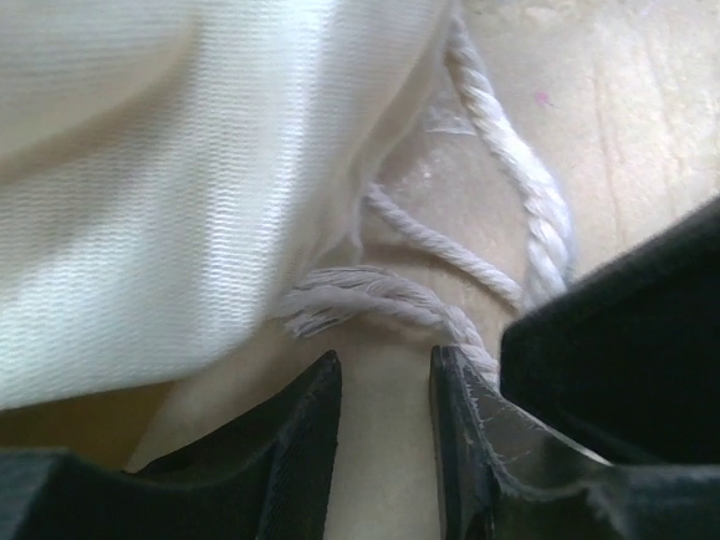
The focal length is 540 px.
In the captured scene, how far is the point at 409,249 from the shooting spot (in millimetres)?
168

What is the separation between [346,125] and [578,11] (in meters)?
0.187

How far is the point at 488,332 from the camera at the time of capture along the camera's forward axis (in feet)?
0.527

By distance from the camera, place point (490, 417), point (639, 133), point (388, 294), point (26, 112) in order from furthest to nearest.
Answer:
point (639, 133) → point (388, 294) → point (490, 417) → point (26, 112)

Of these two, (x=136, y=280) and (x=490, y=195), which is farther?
(x=490, y=195)

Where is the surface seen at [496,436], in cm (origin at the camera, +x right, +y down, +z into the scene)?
(2.2, 2.7, 8.4)

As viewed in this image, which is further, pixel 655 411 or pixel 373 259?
pixel 373 259

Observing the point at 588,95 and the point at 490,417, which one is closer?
the point at 490,417

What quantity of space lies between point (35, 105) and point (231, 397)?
118 millimetres

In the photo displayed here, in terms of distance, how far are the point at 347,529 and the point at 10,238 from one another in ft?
0.399

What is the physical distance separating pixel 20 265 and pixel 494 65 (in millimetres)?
178

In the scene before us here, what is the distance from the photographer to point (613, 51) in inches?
7.72

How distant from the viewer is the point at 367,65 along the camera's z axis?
0.199 ft

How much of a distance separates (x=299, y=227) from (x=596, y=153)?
0.512 ft

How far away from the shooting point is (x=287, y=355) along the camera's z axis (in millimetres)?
156

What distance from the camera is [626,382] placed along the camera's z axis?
0.062m

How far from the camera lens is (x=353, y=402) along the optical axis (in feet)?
0.502

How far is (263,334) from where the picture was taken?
158 mm

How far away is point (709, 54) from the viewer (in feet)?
0.652

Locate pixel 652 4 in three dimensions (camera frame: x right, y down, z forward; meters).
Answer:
(0.120, -0.109, 0.205)

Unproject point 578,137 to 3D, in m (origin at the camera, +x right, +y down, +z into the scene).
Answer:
(0.079, -0.048, 0.183)

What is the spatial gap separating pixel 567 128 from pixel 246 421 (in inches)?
5.92

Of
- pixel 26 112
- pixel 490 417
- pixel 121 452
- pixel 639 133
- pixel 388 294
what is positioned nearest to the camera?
pixel 26 112
